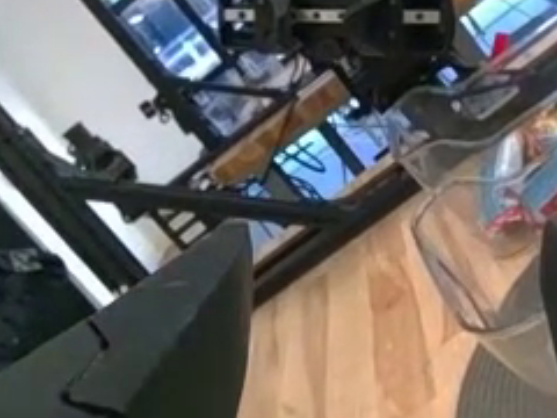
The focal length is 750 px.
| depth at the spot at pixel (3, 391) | 6.6 cm. |
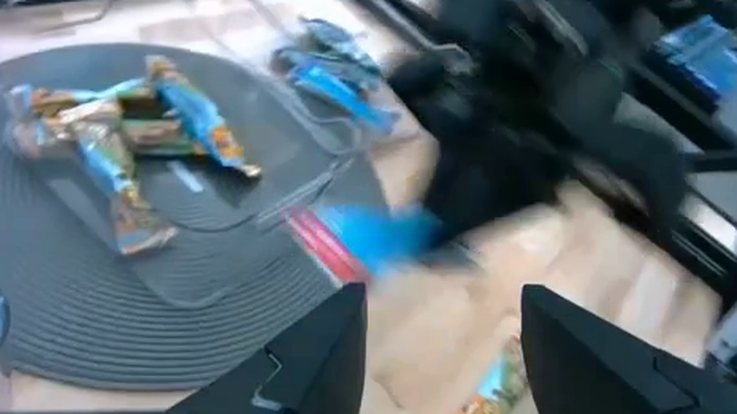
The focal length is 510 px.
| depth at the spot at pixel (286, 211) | 46.2 cm. |
